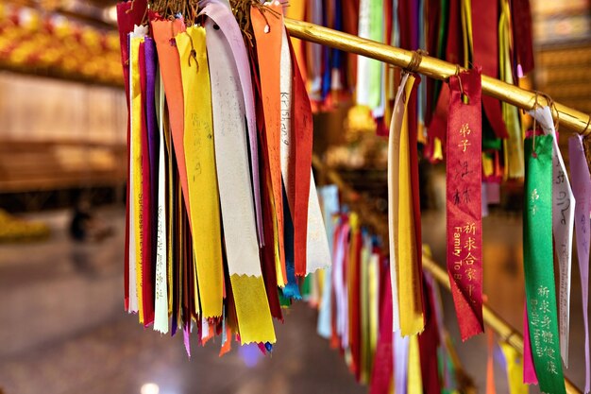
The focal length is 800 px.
Operator: How wide is the wish ribbon located at (465,201) where the fingers would close on it? Tell me briefly.
Robot: Around 3.1cm across.
Operator: Planning a pinch grasp on the yellow ribbon located at (202,171): how wide is it? Tell me briefly.
Robot: Just about 2.3cm.
